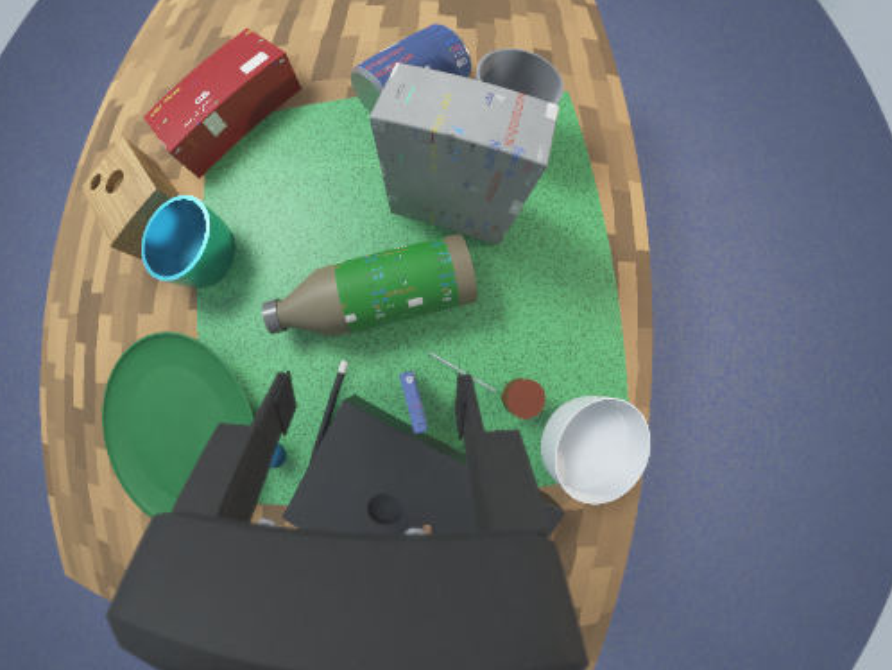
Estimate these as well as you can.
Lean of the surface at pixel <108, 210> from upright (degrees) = 90
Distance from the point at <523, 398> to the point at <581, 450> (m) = 0.085
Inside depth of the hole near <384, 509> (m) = 0.011
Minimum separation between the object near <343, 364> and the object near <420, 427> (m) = 0.051
